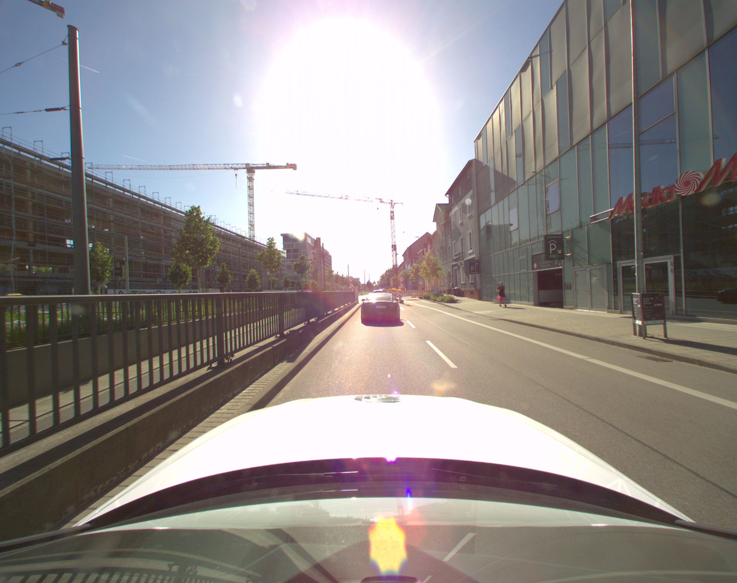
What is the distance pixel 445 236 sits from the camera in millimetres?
44638

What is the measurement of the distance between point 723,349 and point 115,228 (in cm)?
7390

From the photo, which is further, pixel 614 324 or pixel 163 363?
pixel 614 324

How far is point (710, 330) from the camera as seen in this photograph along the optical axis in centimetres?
801

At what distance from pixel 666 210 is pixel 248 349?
1537 cm

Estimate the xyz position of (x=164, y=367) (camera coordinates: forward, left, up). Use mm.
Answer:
(2784, 2113, -774)

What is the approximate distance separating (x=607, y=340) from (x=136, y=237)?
225 ft

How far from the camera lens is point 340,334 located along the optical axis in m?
9.72

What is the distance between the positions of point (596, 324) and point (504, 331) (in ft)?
11.8

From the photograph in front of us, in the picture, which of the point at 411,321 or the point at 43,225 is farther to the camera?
the point at 43,225

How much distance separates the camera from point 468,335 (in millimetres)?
9367

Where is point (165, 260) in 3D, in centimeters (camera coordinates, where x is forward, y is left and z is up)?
(6021, 4556, 631)

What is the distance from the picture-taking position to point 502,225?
24.6 metres

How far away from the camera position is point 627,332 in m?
8.58

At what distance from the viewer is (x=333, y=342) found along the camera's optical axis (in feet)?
26.9

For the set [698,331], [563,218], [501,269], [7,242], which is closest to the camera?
[698,331]

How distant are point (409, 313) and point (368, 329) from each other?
8.32 metres

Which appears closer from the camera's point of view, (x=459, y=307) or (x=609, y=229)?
(x=609, y=229)

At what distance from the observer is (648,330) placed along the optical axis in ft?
28.5

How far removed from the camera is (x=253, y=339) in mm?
4829

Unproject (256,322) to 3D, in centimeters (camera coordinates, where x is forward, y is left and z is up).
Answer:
(493, 209, -58)

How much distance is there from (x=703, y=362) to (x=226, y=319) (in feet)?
29.6

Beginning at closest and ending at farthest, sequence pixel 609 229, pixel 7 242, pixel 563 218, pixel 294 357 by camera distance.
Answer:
pixel 294 357
pixel 609 229
pixel 563 218
pixel 7 242
